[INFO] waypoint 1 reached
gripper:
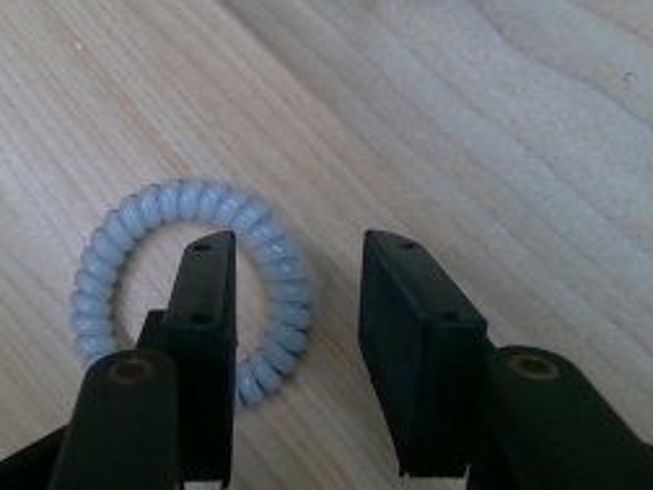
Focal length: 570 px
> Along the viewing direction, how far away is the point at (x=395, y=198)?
12.4 centimetres
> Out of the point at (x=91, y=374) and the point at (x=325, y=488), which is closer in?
the point at (x=91, y=374)
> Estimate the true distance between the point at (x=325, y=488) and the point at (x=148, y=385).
7.3 centimetres
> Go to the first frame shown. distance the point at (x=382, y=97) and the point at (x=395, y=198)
2.2 centimetres
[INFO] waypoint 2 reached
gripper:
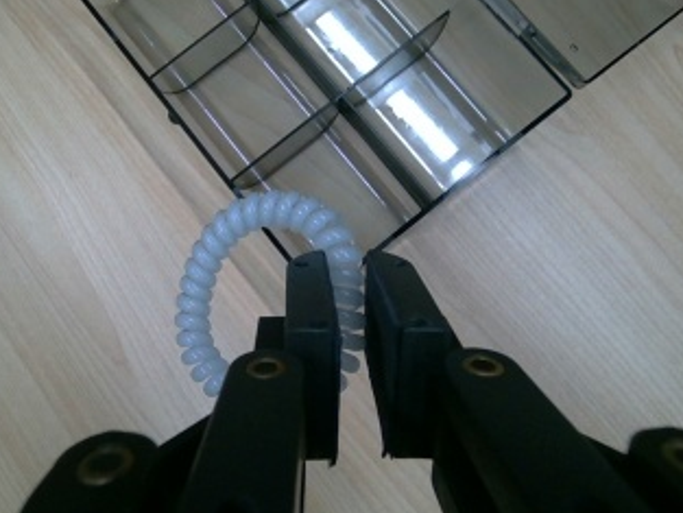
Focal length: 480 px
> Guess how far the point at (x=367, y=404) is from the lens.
21.2 centimetres
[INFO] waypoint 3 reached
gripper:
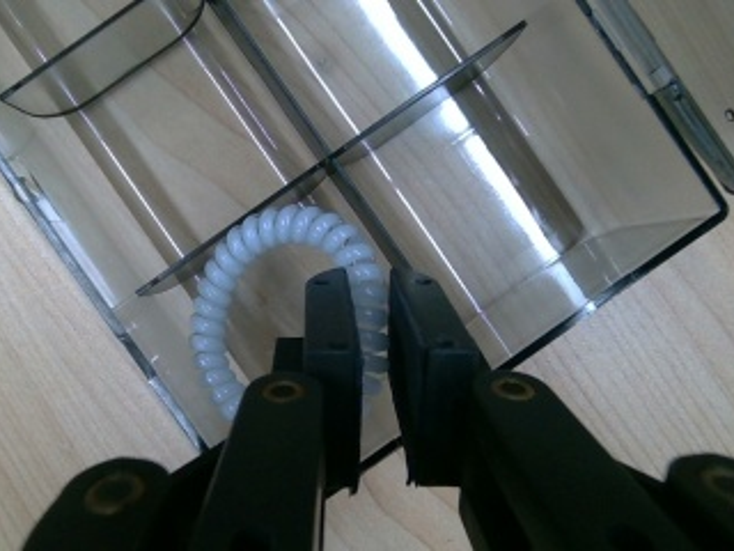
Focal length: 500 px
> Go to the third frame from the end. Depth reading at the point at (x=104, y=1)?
12.3 centimetres
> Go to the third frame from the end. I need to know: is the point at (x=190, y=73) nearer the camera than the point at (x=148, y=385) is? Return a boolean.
false
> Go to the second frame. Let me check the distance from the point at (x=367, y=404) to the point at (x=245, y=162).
12.4 centimetres
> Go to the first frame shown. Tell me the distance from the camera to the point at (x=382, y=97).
12.4 centimetres
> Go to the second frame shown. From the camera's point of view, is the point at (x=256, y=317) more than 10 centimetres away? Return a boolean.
true
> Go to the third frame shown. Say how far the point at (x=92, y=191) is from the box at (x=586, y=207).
14.7 centimetres
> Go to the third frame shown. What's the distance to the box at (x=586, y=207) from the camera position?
15.5 centimetres
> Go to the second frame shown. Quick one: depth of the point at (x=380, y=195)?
21.8 centimetres
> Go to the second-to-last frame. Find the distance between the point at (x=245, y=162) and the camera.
22.0 centimetres
